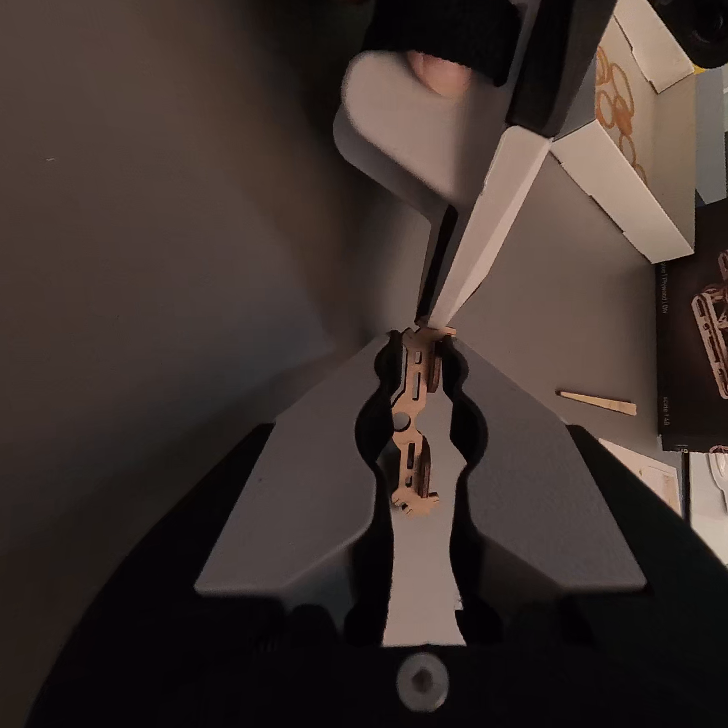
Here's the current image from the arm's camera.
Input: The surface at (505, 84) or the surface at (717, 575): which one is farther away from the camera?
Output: surface at (505, 84)
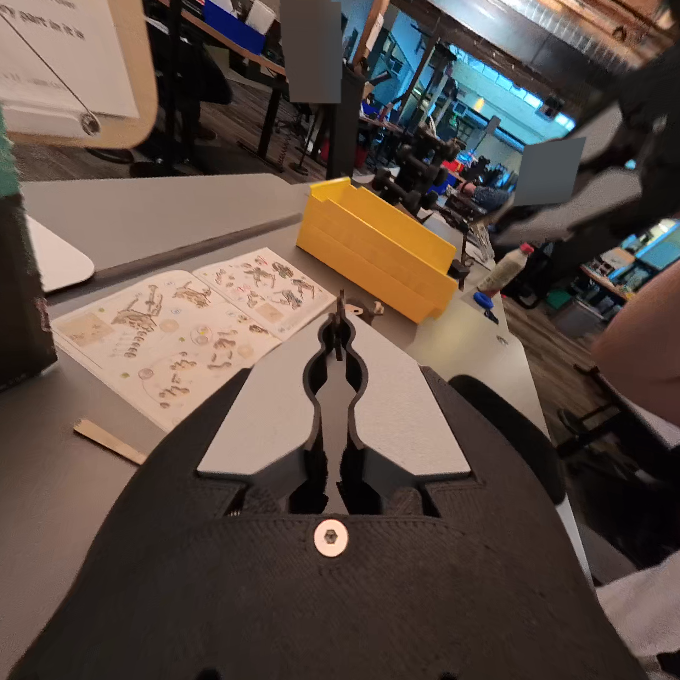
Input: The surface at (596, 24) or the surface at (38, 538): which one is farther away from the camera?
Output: surface at (596, 24)
